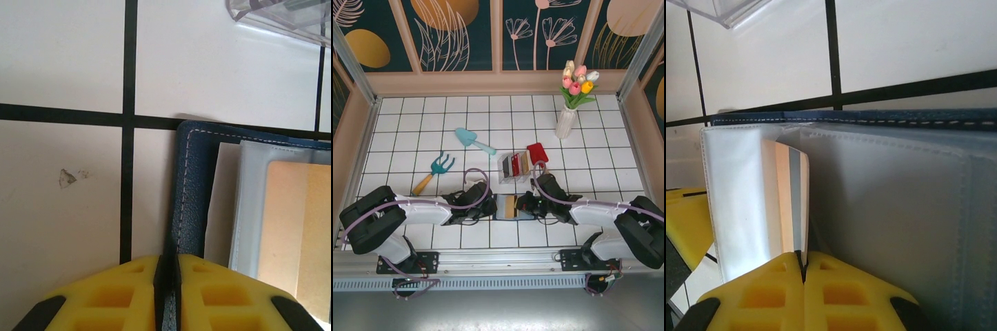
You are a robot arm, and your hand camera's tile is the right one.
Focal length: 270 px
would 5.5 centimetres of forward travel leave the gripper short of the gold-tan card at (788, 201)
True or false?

false

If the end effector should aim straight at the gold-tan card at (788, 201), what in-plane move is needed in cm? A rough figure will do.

1 centimetre to the left, 1 centimetre up

